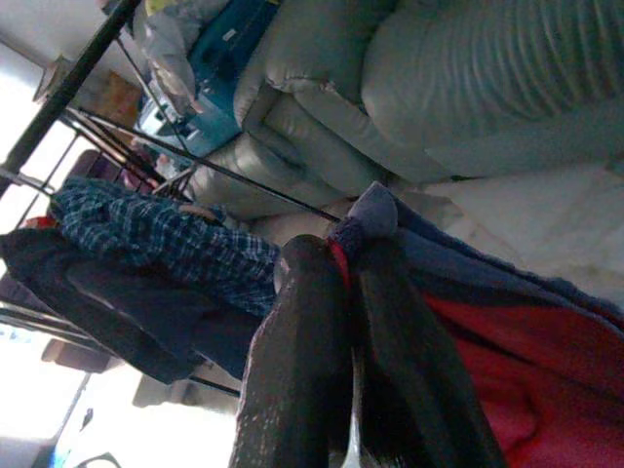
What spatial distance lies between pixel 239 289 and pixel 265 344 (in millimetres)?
442

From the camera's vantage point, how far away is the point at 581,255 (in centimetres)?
70.6

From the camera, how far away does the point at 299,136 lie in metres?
0.980

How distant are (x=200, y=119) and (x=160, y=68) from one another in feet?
0.552

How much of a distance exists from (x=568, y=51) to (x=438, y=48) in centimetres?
20.2

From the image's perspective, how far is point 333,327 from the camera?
0.064 metres

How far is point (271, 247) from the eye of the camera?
448 millimetres

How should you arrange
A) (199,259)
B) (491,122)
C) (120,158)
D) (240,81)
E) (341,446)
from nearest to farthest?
(341,446) → (199,259) → (491,122) → (240,81) → (120,158)

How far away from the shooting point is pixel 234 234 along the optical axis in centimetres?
43.7

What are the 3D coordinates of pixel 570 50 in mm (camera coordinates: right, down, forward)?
(327, -231, 495)

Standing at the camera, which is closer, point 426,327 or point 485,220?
point 426,327

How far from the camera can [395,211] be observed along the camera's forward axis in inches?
3.82

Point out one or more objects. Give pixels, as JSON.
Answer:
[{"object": "cloth", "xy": [507, 362]}]

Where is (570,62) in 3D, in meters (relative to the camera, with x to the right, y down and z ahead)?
(0.333, -0.219, 0.504)

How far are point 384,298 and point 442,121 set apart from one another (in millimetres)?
673

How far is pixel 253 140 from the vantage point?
102.7 cm

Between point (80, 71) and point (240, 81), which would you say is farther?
point (240, 81)

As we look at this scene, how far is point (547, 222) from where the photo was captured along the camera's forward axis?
77.7cm
